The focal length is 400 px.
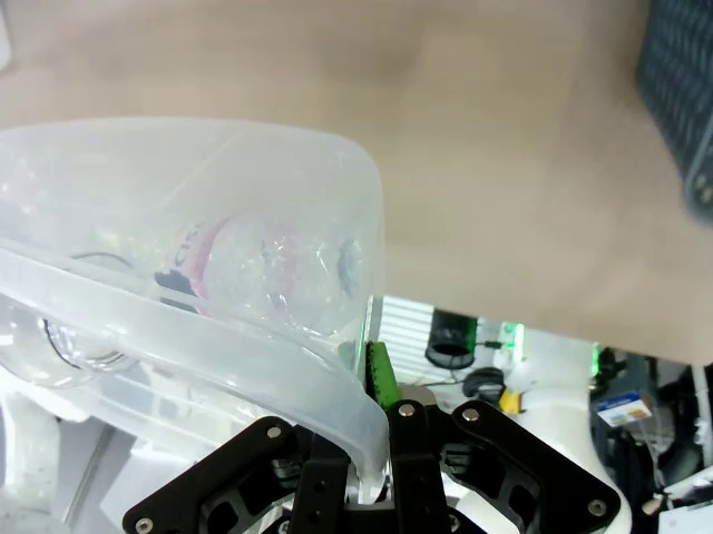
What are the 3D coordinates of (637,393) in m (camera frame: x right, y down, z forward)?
(1.083, 0.455, 1.250)

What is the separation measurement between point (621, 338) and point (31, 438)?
904mm

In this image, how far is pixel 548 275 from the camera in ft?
1.23

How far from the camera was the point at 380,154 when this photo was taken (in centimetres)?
32.2

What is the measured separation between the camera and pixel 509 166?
0.978 ft

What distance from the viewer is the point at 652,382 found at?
4.371 feet

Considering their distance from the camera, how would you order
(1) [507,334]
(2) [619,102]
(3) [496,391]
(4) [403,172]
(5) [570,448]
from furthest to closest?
(3) [496,391] → (1) [507,334] → (5) [570,448] → (4) [403,172] → (2) [619,102]

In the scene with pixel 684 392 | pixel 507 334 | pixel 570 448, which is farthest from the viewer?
pixel 684 392

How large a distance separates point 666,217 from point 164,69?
0.47 metres

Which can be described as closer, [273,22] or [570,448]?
[273,22]

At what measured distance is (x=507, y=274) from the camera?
387 millimetres

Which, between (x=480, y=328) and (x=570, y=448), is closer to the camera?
(x=570, y=448)

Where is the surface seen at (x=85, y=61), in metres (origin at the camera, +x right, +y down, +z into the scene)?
(-0.274, -0.215, 0.300)

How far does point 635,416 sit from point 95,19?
1981mm

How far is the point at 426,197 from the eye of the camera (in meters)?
0.34

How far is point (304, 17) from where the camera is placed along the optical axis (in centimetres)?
24.7

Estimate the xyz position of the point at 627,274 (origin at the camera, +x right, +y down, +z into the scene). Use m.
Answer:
(0.270, -0.001, 0.342)

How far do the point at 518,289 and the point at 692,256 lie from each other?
192mm

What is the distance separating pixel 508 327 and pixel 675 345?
11.14 inches

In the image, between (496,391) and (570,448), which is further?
(496,391)

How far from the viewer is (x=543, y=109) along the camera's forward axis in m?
0.26

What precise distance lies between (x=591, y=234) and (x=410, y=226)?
0.555 ft

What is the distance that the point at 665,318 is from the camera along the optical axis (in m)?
0.37
